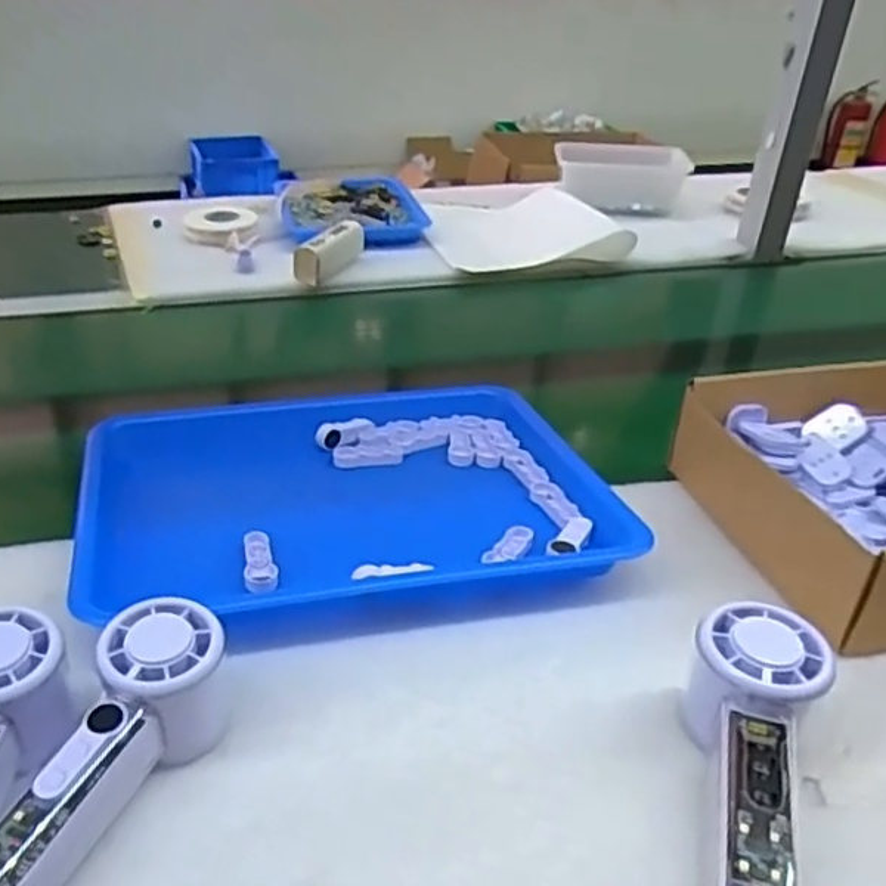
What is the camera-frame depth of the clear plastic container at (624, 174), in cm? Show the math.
Edges: (556, 162), (693, 168)
Physical size across the line of sight ≈ 18.3 cm
Apparent size = √((693 - 556)² + (168 - 162)²) = 137 px
Focal length ≈ 870 px
Depth = focal length · physical size / apparent size = 870 · 18.3 / 137 = 116.2 cm
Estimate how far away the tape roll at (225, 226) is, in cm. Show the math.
Edges: (182, 224), (257, 224)
Physical size across the line of sight ≈ 9.1 cm
Apparent size = 257 - 182 = 75 px
Depth = focal length · physical size / apparent size = 870 · 9.1 / 75 = 105.6 cm
